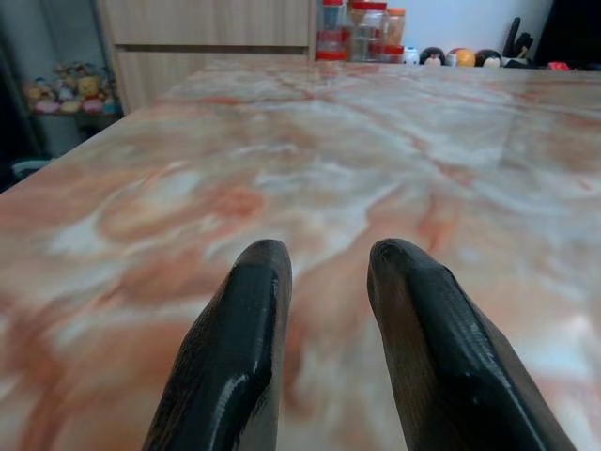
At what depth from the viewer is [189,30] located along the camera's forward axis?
105.7cm

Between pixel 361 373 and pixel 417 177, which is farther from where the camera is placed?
pixel 417 177

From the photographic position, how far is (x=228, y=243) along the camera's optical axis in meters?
0.22

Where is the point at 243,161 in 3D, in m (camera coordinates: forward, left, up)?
(0.328, 0.052, 0.055)

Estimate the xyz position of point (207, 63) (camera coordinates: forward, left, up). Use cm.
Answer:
(110.6, 28.3, 47.2)

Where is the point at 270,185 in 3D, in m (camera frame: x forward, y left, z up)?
(0.289, 0.025, 0.030)

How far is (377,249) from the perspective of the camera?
105 millimetres

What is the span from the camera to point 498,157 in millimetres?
351

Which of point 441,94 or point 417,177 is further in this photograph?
point 441,94

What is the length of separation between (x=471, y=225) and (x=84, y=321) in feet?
0.74

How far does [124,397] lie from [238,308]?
10.1 cm

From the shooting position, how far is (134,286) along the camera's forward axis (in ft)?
0.62

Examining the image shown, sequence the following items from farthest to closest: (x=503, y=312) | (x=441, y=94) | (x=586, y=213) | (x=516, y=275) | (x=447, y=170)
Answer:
(x=441, y=94) > (x=447, y=170) > (x=586, y=213) > (x=516, y=275) > (x=503, y=312)

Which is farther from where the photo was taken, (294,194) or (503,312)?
(294,194)

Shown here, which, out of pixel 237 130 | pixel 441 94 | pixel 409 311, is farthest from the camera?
pixel 441 94

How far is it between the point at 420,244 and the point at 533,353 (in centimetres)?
8.3

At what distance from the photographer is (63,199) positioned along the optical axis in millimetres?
264

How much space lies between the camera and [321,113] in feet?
1.54

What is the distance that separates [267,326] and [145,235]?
0.19 m

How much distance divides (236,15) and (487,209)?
1.00 meters

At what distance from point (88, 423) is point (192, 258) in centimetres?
9.4

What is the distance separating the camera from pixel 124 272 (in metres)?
0.20

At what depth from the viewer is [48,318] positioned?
168 mm
